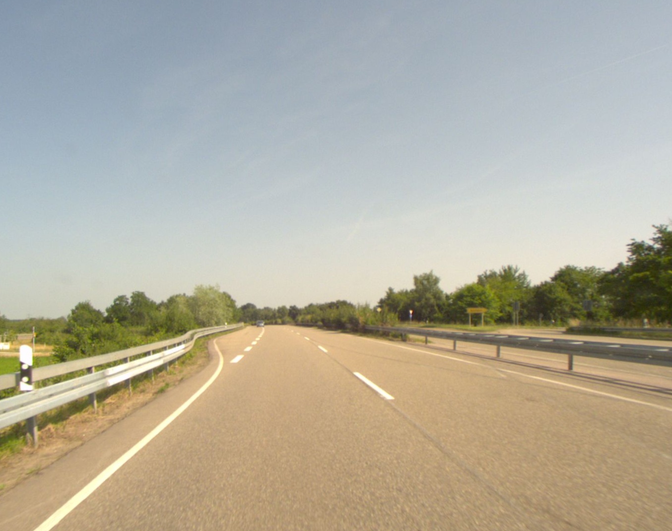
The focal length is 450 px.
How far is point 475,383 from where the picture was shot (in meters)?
10.6

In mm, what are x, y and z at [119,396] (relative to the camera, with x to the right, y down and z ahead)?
(-4601, 2742, 8815)

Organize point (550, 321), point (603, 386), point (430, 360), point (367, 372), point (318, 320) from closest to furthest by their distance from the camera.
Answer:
point (603, 386)
point (367, 372)
point (430, 360)
point (318, 320)
point (550, 321)

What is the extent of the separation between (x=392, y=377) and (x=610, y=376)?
6.58 m

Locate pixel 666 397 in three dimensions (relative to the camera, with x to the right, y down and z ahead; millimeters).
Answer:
(6478, 2679, 9512)

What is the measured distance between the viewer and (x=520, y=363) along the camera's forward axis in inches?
650

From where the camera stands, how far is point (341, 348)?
2273cm

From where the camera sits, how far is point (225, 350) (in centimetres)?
2333

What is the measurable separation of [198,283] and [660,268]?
51.8 meters

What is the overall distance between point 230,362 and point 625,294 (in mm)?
36700

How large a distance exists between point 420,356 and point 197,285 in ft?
170

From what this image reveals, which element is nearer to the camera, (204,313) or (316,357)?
(316,357)

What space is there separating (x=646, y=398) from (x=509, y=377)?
10.0 feet

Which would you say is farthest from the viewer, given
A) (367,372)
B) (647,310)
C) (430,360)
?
(647,310)

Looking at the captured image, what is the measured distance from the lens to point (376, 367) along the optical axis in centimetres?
1398

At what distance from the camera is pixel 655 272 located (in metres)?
38.0

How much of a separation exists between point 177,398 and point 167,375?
448cm

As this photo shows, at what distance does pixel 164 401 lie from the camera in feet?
29.0

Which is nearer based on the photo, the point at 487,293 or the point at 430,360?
the point at 430,360

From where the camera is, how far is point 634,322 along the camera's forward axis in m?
39.3

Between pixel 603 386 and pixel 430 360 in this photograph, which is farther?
pixel 430 360

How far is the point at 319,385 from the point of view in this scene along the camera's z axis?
35.2 feet

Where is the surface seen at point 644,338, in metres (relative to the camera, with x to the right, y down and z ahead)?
(19.07, 4.75, 30.34)
